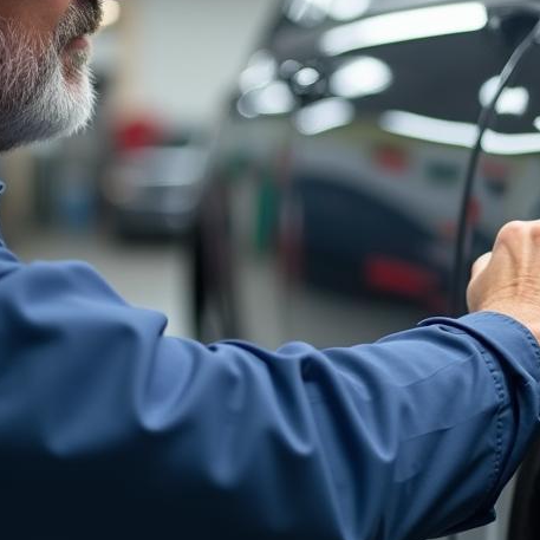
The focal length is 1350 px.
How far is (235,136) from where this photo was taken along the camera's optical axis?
9.84 ft

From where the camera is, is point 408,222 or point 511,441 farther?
point 408,222

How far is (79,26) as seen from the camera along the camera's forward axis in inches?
49.9

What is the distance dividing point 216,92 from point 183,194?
174 inches

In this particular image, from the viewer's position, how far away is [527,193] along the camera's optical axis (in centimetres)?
133

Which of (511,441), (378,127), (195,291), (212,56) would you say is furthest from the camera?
(212,56)

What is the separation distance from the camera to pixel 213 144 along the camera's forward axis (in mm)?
3319

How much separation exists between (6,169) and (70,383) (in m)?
12.9

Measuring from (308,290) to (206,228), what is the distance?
3.77 feet

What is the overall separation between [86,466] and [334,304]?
1.20 m

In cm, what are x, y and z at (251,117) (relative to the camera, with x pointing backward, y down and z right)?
(-287, -33, -4)

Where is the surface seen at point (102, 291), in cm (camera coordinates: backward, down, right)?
(-96, 1, -12)

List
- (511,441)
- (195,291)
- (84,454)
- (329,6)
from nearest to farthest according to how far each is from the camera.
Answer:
(84,454), (511,441), (329,6), (195,291)

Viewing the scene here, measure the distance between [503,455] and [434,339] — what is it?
10 cm

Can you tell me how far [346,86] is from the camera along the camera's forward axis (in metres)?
2.13

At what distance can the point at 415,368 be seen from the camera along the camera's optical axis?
1.01m

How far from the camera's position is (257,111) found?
2.81 metres

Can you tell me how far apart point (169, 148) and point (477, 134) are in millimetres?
11634

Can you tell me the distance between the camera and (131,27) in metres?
16.1

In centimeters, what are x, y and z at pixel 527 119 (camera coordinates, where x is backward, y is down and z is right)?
(-137, -15, 26)

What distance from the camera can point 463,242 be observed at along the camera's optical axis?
1487 mm

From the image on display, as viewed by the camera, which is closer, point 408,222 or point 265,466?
point 265,466

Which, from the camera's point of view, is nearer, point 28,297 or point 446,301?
point 28,297
